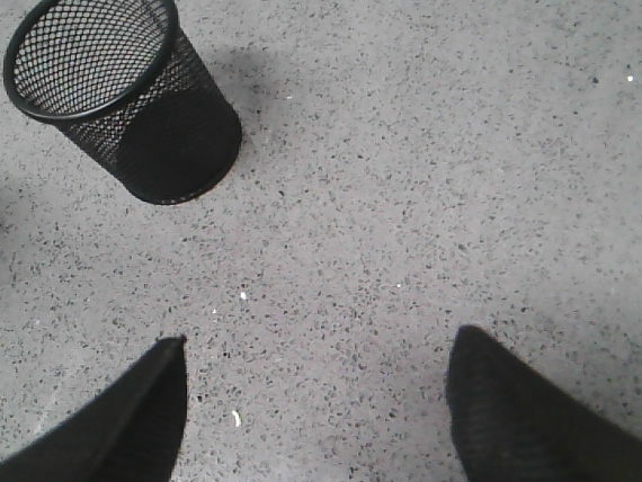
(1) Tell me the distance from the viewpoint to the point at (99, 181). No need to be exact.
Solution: Close to 348 mm.
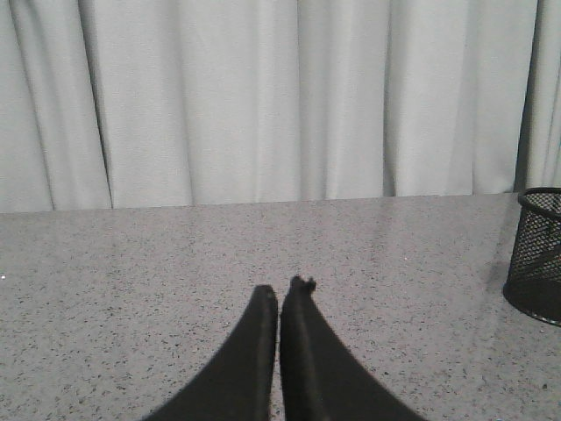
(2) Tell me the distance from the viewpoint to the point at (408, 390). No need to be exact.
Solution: Close to 292 mm.
